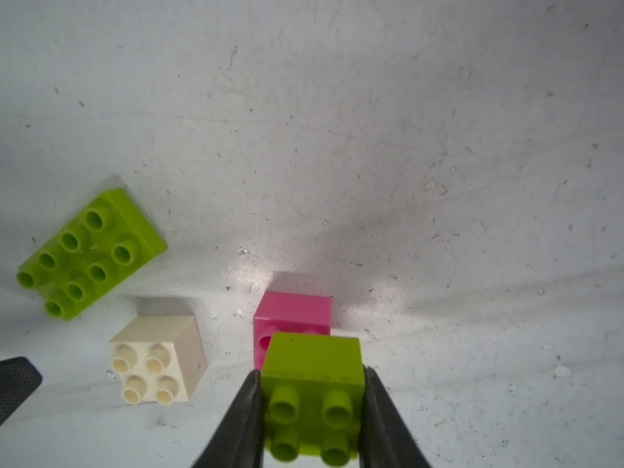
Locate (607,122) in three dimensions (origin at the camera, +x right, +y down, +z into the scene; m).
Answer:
(0.104, -0.036, 0.090)

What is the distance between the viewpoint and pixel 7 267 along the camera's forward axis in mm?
132

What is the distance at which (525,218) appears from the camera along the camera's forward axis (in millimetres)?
102

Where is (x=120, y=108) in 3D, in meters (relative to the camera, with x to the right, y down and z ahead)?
(-0.076, -0.046, 0.105)

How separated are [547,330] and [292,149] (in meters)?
0.13

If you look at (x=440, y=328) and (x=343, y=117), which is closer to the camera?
(x=343, y=117)

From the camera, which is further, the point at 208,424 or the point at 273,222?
the point at 208,424

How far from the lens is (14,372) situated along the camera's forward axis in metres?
0.12

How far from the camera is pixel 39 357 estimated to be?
0.15 metres

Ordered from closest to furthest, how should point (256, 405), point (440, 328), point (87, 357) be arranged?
1. point (256, 405)
2. point (440, 328)
3. point (87, 357)

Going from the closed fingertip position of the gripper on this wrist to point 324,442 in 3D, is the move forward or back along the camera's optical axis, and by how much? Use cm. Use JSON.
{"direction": "back", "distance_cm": 1.8}

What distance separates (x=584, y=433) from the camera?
0.13m

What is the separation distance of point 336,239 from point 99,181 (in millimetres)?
105

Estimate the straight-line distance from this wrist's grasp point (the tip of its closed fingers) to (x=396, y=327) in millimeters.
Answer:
46

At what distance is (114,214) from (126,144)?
0.090 feet

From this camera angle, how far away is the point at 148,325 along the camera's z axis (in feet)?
0.41

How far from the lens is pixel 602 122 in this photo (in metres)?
0.09

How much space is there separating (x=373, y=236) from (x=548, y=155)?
0.226 feet

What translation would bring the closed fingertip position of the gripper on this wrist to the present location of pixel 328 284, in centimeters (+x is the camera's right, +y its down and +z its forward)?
(0.6, -2.9, 2.3)

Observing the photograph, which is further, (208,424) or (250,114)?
(208,424)

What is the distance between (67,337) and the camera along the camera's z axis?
0.14 meters

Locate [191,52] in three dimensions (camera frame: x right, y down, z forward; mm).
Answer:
(-44, -62, 97)

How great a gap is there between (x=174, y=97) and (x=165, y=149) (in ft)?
0.06

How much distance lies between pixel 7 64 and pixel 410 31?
15.4 cm

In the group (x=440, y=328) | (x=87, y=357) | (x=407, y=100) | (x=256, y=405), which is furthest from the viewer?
(x=87, y=357)

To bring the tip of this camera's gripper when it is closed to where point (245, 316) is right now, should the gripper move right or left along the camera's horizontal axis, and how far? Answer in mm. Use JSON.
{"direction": "left", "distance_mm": 34}

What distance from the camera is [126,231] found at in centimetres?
11.0
